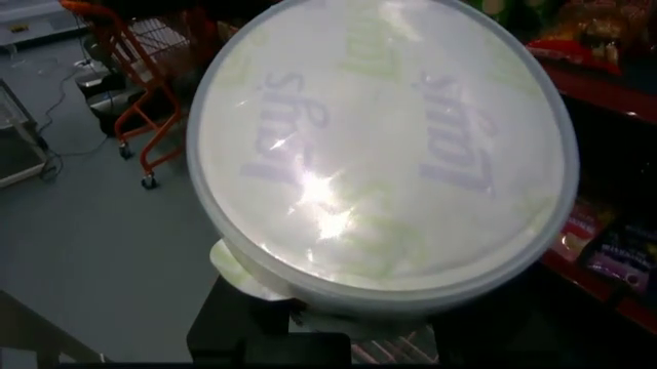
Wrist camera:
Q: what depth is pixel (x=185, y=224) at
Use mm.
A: 1669 mm
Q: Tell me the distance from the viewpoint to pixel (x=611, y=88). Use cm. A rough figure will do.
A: 57 cm
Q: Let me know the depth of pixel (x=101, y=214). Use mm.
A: 1809 mm
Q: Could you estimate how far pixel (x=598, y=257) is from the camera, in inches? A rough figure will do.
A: 31 in
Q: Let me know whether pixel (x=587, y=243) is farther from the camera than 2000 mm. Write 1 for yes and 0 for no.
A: 0
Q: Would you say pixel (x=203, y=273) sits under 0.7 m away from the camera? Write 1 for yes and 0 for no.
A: 0
